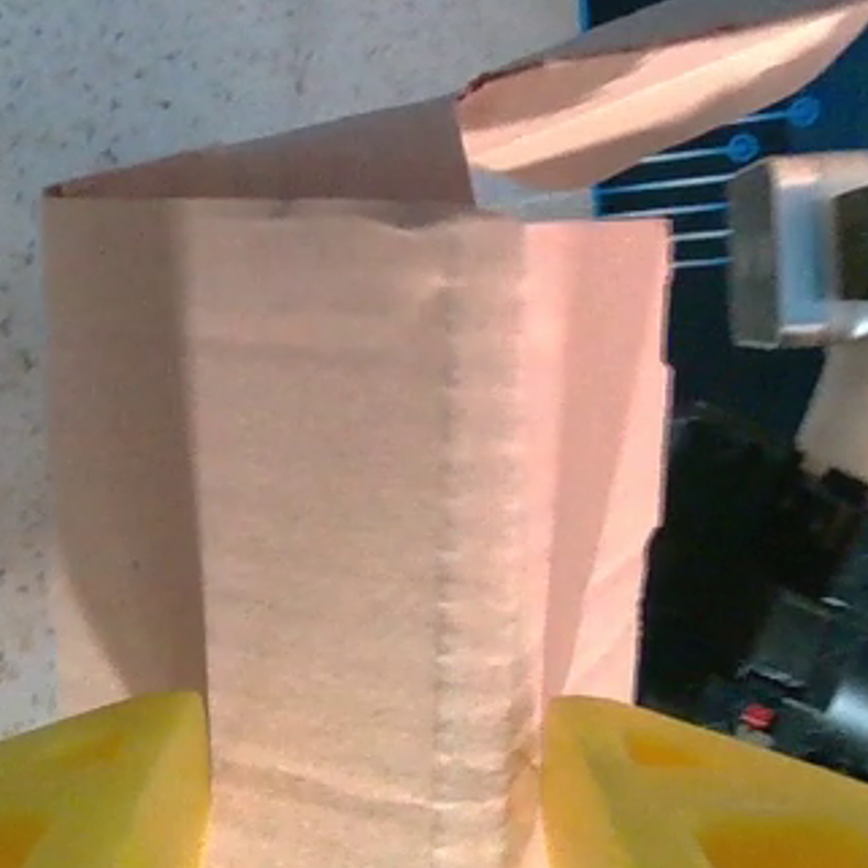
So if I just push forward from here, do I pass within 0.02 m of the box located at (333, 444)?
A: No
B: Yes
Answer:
A
